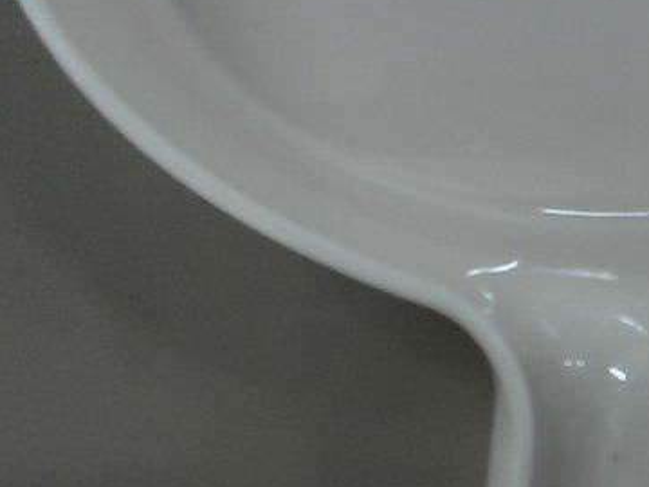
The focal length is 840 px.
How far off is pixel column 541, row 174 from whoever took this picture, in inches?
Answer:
Roughly 6.9 in.
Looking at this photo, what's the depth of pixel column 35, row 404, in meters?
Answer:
Roughly 0.183 m.
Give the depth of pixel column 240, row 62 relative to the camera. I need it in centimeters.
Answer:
Roughly 17.5 cm.
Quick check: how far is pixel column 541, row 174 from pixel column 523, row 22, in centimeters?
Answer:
Roughly 3.1 cm.
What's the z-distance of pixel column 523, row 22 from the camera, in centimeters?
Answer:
Roughly 17.3 cm.
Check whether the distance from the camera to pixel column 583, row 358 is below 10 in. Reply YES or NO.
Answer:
YES.
